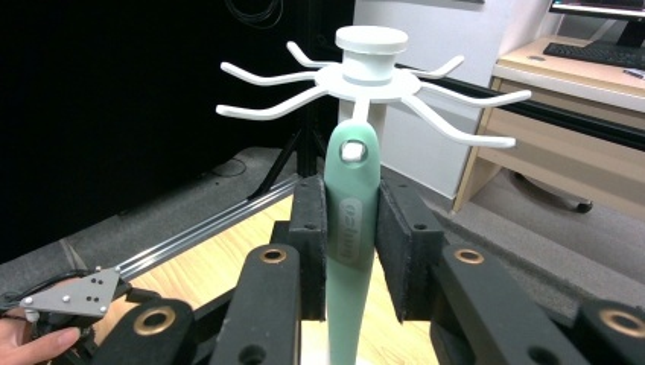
> the depth at the desk at [578, 84] (m)? Number only.
1.06
> In terms of distance from the camera, by what margin does point [609, 47] exceed point [38, 320] (m)? Number only.
0.97
> Roughly how far is the desk at [578, 84] from the utensil at [350, 221] in the actual scene (m)? Number only.
1.30
> Out of the utensil at [350, 221] and point [52, 140], which is closer in?
utensil at [350, 221]
> Depth comparison between point [288, 177] and point [171, 55]: which is farther?
point [288, 177]
> Checking: how far is point [125, 266] from my camera right now (m)? Number only.
1.29
